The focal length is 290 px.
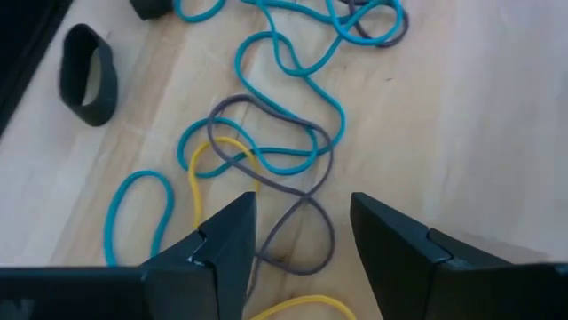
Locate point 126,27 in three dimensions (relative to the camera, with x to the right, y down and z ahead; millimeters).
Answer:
(-94, -79, 173)

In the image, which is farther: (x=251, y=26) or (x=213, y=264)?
(x=251, y=26)

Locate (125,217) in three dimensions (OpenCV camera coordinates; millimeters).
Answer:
(-75, 28, 137)

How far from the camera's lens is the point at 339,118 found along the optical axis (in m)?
0.13

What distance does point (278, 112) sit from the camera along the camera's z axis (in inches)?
5.34

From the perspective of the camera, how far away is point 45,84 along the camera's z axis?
0.17m

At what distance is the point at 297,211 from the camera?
0.396ft

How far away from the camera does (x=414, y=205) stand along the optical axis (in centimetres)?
11.3

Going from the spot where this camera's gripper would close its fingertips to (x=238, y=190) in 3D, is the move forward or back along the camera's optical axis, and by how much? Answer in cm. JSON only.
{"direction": "forward", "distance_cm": 2.0}

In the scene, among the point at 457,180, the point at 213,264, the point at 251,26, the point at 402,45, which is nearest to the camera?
the point at 213,264

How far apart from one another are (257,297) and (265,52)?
114mm

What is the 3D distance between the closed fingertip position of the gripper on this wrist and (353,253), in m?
0.03

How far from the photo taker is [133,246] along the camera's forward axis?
131 mm

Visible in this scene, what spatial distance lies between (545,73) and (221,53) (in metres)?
0.15

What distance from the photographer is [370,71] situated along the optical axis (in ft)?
0.43

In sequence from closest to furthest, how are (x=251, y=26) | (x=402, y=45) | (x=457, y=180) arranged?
(x=457, y=180)
(x=402, y=45)
(x=251, y=26)

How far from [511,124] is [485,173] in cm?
2.3

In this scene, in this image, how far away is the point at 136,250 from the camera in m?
0.13

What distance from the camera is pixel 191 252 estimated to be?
2.45 inches

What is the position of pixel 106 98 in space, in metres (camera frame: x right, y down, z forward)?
(-0.092, -0.031, 0.151)

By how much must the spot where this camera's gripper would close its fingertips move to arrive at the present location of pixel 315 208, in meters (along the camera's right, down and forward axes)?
(0.003, 0.002, 0.011)

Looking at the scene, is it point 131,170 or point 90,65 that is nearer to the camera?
point 131,170

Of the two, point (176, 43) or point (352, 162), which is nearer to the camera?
point (352, 162)

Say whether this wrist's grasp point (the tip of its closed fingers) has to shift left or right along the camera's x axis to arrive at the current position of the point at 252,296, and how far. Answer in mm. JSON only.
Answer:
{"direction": "left", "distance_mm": 23}

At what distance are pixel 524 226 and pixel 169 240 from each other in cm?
14.1

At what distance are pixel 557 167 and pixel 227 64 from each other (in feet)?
0.48

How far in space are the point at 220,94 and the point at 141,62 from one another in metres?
0.06
